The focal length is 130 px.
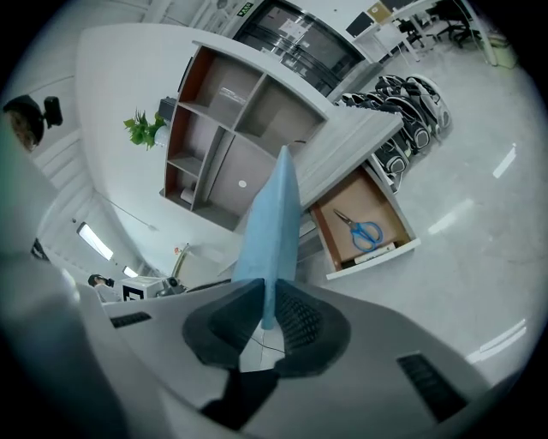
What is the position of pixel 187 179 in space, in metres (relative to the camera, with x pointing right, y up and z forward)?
(-0.594, 0.258, 0.787)

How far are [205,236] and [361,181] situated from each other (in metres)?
1.44

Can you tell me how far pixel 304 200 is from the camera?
0.29m

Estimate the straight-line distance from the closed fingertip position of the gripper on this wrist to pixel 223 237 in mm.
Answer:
1287

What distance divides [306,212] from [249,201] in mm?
598

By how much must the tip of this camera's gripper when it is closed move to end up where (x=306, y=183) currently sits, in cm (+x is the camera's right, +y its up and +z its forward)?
(9.5, 13.6, 20.9)

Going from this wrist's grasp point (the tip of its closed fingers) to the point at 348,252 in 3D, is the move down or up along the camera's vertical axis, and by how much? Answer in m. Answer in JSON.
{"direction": "down", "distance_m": 0.043}

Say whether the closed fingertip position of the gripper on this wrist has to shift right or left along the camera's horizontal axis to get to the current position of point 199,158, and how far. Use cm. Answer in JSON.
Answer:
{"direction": "left", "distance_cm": 42.5}

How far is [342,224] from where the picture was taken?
338mm

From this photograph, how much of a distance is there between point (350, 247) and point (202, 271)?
1338 mm

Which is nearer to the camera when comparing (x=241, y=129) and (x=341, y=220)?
(x=341, y=220)

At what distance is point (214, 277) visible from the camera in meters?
1.21

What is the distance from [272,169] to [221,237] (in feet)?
3.06

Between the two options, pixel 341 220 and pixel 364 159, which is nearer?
pixel 364 159

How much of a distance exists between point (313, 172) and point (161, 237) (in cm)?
212.3

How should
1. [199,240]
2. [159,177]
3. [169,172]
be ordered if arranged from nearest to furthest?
[169,172], [159,177], [199,240]

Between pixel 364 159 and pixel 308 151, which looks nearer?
pixel 364 159

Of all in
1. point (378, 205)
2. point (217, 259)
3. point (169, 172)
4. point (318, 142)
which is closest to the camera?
point (378, 205)

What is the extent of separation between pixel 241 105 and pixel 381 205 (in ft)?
2.19

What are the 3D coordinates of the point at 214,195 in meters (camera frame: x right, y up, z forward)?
(-0.413, 0.154, 0.869)

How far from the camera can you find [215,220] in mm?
881

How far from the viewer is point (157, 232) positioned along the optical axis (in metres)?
1.42

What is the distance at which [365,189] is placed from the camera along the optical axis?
0.30 meters

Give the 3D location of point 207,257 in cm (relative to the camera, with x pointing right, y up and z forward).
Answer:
(-96.4, -61.2, 175.8)

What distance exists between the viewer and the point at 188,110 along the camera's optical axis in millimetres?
445

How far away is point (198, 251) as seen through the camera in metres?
1.65

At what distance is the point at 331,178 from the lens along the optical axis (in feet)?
0.78
